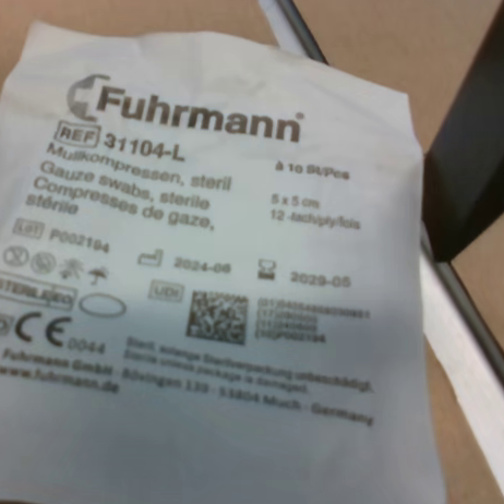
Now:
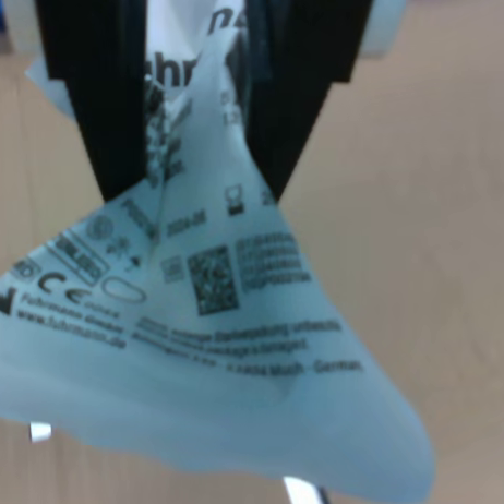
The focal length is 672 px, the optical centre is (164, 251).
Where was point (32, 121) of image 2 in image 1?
out of view
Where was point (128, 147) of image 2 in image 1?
moved
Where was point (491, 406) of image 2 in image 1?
out of view
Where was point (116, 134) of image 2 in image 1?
moved
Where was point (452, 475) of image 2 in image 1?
out of view
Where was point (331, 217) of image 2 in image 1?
out of view
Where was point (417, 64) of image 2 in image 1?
out of view
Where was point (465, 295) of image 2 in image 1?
out of view
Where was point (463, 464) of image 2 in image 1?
out of view
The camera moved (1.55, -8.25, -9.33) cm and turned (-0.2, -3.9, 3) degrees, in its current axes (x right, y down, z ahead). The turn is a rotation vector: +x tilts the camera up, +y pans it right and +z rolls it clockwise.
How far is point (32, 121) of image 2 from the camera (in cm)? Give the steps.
In image 1: out of view, so can't triangulate
Depth ≈ 34.2 cm
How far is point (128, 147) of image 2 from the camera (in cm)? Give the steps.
In image 1: it moved, so can't triangulate
Depth ≈ 10.5 cm
